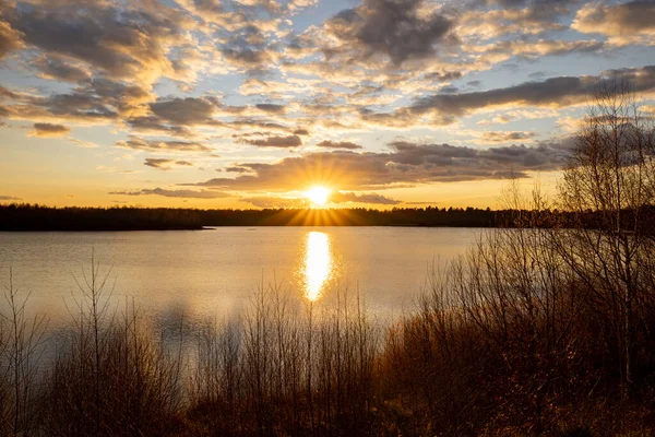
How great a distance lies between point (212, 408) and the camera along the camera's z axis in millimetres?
13234

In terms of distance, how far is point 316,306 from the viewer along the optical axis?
29.0 metres

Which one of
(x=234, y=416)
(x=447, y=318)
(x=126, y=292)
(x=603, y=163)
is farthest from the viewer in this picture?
(x=126, y=292)

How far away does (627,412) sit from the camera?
38.9 ft

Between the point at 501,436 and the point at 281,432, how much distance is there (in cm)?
553

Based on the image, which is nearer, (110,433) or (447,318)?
(110,433)

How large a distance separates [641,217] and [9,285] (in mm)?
37115

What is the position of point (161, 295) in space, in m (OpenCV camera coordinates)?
(-12.09, 5.59, 33.12)

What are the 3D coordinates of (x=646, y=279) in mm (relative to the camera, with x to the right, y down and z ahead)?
(12040, 2285, 17203)

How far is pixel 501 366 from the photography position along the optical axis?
15.3 m

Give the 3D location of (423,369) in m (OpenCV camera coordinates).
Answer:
(2.98, 4.72, 14.24)

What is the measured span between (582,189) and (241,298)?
22.8 meters

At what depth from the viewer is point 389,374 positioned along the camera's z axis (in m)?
16.7

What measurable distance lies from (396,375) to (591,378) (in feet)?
21.7

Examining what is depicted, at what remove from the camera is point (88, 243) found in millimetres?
79438

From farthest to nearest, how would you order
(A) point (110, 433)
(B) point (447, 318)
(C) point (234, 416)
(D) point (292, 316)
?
(D) point (292, 316)
(B) point (447, 318)
(C) point (234, 416)
(A) point (110, 433)

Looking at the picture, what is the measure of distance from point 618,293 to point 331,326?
12057 mm

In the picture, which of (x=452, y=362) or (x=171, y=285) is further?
(x=171, y=285)

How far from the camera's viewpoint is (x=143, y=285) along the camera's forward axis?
3725cm

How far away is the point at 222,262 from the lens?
56.6 metres

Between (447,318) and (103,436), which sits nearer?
(103,436)

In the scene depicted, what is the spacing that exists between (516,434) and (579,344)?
6448mm

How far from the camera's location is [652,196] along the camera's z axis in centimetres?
1667
